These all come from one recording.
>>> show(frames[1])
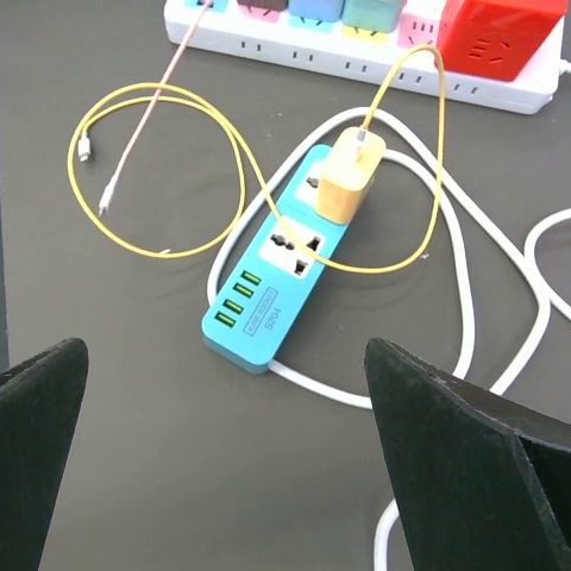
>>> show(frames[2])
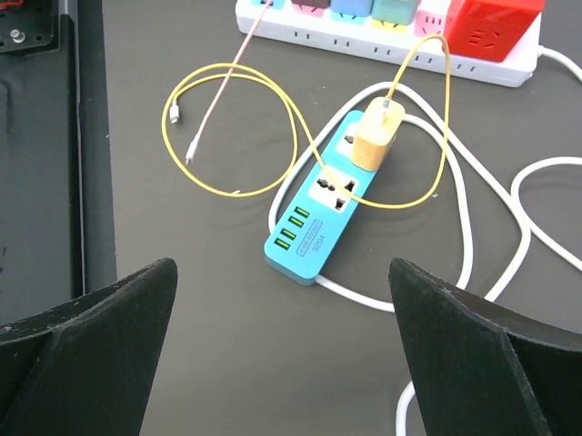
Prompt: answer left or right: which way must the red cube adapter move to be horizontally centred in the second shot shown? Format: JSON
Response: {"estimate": "left"}

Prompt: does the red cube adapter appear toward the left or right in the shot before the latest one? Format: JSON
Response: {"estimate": "right"}

